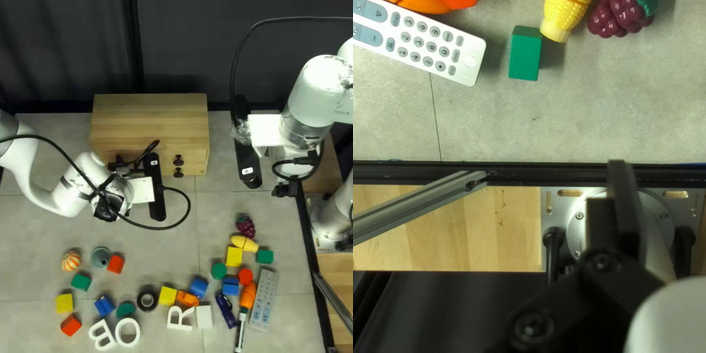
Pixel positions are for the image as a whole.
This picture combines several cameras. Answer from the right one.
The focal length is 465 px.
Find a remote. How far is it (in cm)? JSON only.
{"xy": [363, 18], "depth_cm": 41.6}
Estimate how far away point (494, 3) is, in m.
0.43
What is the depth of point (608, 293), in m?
0.10
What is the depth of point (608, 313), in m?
0.10
